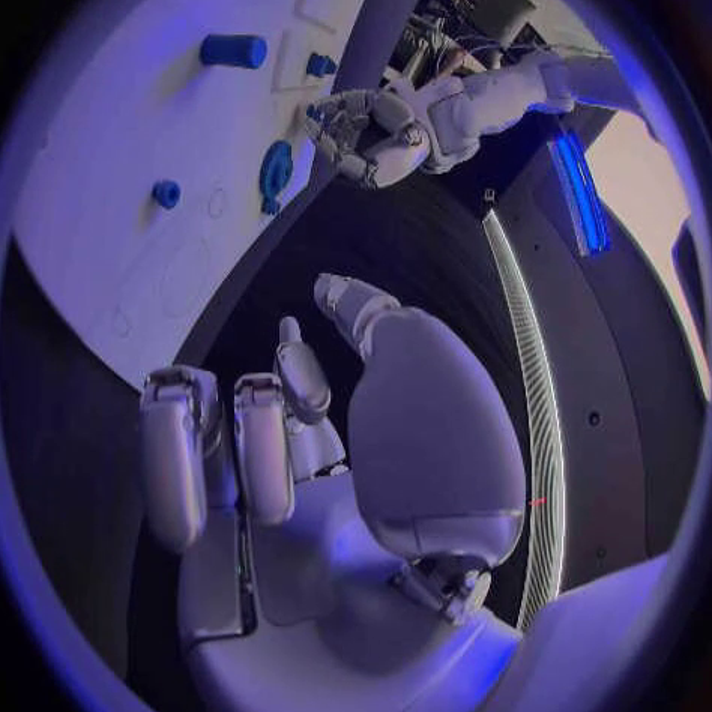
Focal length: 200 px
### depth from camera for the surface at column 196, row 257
About 5.8 inches

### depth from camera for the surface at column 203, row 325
About 8.7 inches

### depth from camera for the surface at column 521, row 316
About 69.3 inches

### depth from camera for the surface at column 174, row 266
About 4.8 inches

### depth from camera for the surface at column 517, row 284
About 74.2 inches

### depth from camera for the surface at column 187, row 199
About 4.1 inches

